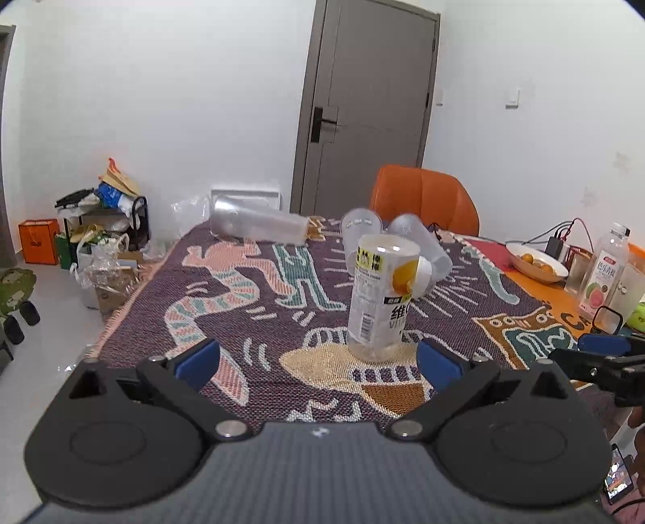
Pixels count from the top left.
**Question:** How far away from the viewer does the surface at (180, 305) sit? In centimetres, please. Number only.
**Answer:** 35.2

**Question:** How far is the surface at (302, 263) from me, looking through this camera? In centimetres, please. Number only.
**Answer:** 50.3

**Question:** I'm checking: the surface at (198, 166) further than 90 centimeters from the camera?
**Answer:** yes

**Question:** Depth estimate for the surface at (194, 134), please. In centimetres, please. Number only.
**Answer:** 163.9

